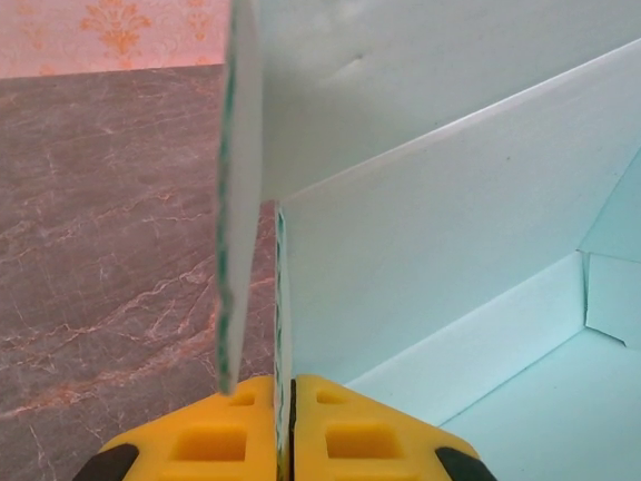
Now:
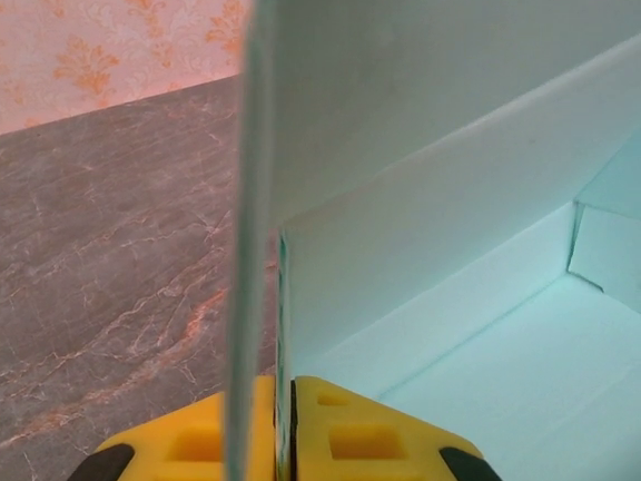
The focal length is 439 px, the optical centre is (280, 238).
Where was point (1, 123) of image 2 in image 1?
[14, 65]
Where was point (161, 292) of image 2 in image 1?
[184, 277]
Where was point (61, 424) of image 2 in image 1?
[72, 402]
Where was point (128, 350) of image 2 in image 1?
[146, 333]
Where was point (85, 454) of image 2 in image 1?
[96, 438]
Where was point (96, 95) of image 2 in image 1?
[120, 54]
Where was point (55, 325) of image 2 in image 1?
[67, 295]
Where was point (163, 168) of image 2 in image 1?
[188, 145]
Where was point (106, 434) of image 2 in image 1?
[119, 420]
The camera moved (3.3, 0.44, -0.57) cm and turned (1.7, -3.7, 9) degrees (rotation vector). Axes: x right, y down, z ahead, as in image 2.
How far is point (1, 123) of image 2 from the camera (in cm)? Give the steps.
Same point in image 1: (14, 65)
Lens distortion: small
With the camera's turn undone = (14, 65) rotated by (-1.7, 3.7, -9) degrees = (32, 125)
Disparity in x = 32 - 1 = 31 px
Pixels from centre = 32 - 280 = -248 px
Depth = (focal length · move right - pixels from centre · move ahead) / disparity = (439 · 3.3 - (-248) · (-0.57)) / 31 = (1448.7 - 141.36) / 31 = 1307.34 / 31 = 42.2 cm
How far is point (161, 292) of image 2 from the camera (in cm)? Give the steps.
Same point in image 1: (184, 277)
Lens distortion: small
With the camera's turn undone = (184, 277) rotated by (-1.7, 3.7, -9) degrees = (221, 302)
Disparity in x = 221 - 161 = 60 px
Pixels from centre = 221 - 280 = -59 px
Depth = (focal length · move right - pixels from centre · move ahead) / disparity = (439 · 3.3 - (-59) · (-0.57)) / 60 = (1448.7 - 33.63) / 60 = 1415.07 / 60 = 23.6 cm
